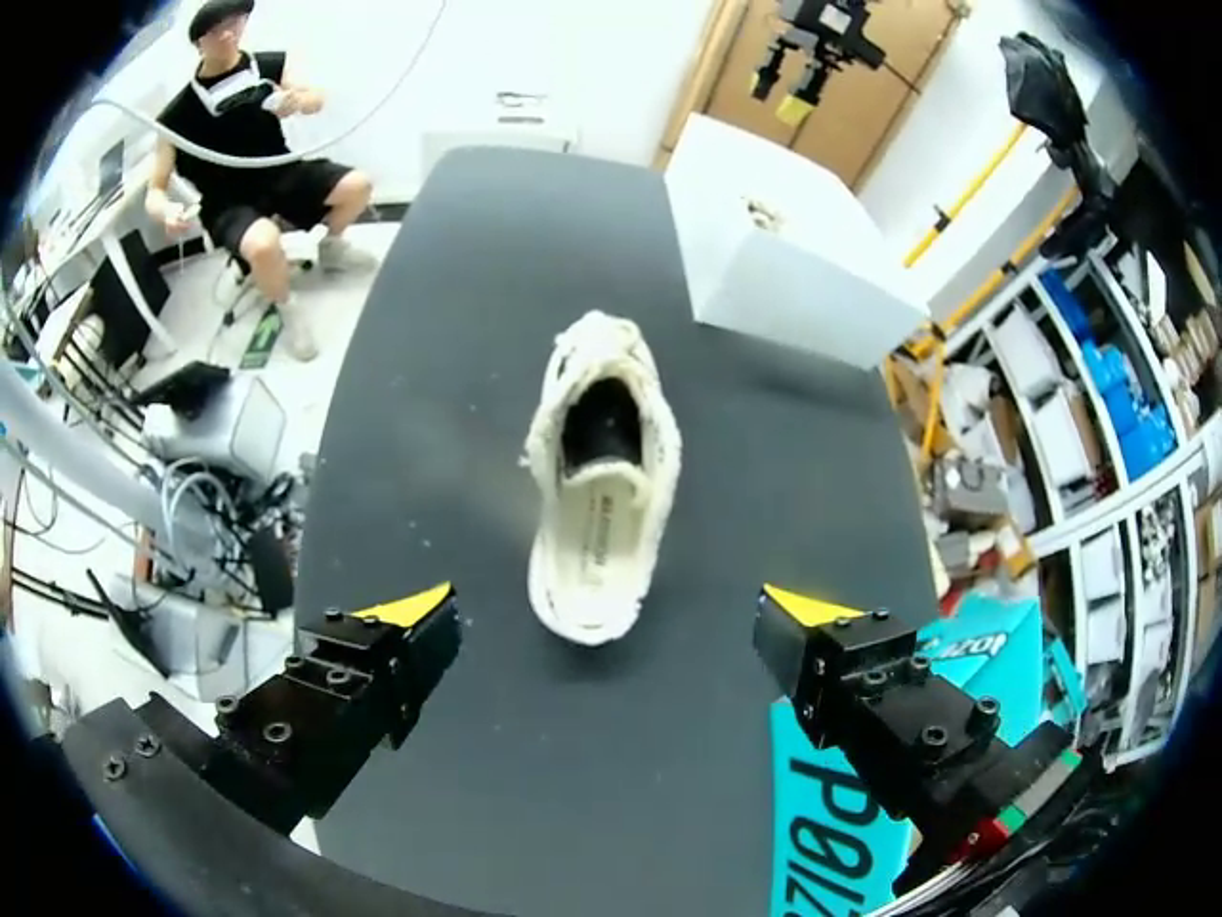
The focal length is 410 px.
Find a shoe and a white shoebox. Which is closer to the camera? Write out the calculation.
Shoe: pixel (604, 447), depth ≈ 25.9 cm
White shoebox: pixel (791, 266), depth ≈ 34.9 cm
Depths: 25.9 < 34.9
Closer: shoe
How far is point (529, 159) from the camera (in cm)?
52.9
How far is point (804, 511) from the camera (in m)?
0.367
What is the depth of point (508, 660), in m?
0.252
